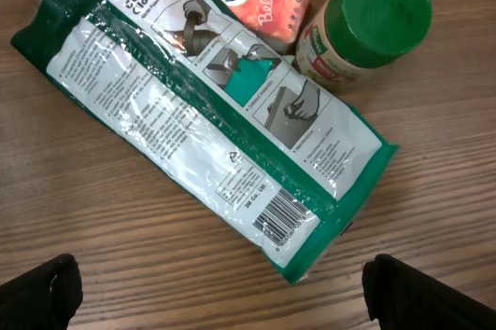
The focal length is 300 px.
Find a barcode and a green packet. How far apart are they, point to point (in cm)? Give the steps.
Barcode: at (278, 221), depth ~ 23.1 cm
Green packet: at (264, 146), depth ~ 22.3 cm
Difference across the image ~ 5.8 cm
Depth difference = 23.1 - 22.3 = 0.8 cm
Distance = sqrt(difference across the image**2 + depth difference**2) = sqrt(5.8**2 + 0.8**2) = 5.9 cm
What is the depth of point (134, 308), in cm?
24.4
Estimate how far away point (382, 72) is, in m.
0.287
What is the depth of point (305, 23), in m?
0.279
